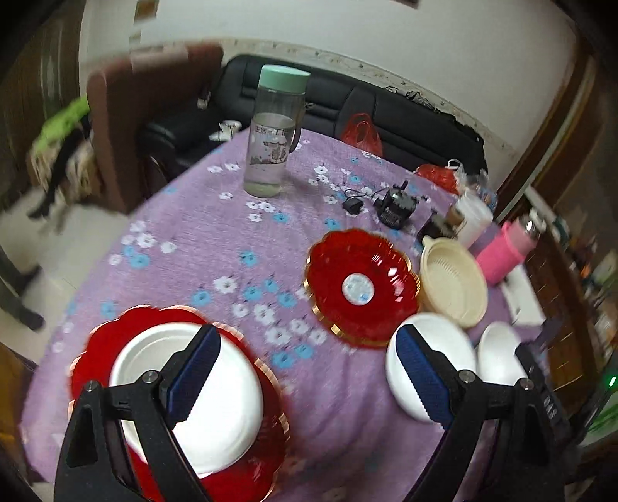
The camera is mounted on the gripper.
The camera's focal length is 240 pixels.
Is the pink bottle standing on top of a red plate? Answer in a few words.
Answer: No, it isn't.
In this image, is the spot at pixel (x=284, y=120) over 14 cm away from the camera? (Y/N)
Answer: Y.
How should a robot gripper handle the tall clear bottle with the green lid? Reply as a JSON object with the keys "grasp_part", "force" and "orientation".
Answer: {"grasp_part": "body", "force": "gentle but firm", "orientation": "upright"}
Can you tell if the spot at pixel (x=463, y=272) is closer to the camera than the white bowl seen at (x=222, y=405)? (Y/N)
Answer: N.
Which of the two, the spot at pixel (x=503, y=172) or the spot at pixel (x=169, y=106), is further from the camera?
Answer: spot at pixel (x=503, y=172)
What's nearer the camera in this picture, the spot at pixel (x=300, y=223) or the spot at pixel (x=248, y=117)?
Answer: spot at pixel (x=300, y=223)
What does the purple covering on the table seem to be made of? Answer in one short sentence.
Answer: It seems to be made of fabric.
